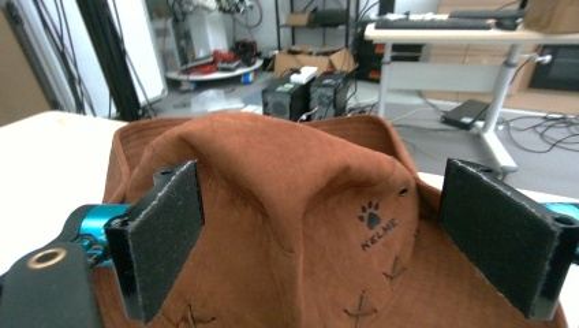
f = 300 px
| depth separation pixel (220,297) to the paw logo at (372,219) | 32 mm |
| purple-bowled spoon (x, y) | not in view |
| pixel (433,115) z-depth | 2157 mm |
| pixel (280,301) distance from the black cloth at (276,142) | no black cloth visible |
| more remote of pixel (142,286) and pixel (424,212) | pixel (424,212) |
